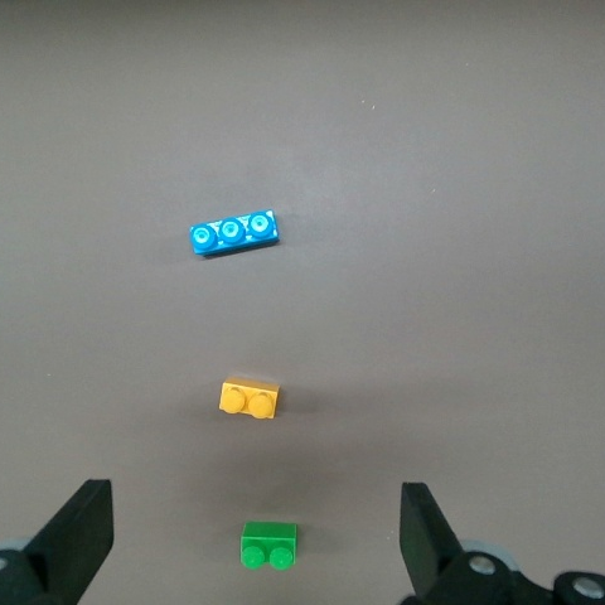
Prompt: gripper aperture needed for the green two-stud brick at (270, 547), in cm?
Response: It's about 6.3 cm across.

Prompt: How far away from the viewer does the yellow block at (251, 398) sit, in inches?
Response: It's 21.4 in away.

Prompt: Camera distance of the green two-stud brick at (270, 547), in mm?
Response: I'd estimate 551 mm.

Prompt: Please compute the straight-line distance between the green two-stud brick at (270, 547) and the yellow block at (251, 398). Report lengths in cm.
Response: My estimate is 17.2 cm.

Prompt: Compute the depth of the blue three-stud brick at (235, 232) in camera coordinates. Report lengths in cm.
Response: It's roughly 53.4 cm from the lens.

